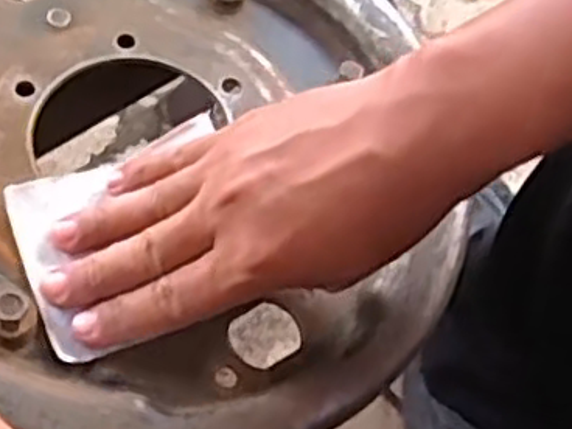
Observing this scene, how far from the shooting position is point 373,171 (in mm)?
339

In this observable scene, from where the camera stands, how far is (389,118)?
1.121 feet

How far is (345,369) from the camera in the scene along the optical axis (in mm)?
378

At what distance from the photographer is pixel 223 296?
35.1cm

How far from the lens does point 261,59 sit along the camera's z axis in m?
0.458

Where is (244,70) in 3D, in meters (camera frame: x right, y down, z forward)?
(-0.021, -0.070, 0.452)

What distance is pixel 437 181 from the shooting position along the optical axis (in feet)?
1.121

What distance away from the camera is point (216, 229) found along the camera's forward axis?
0.349 meters

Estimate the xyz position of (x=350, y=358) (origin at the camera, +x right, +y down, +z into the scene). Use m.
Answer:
(0.024, 0.057, 0.381)

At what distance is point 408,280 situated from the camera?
40.2cm

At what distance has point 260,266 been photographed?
1.124 ft
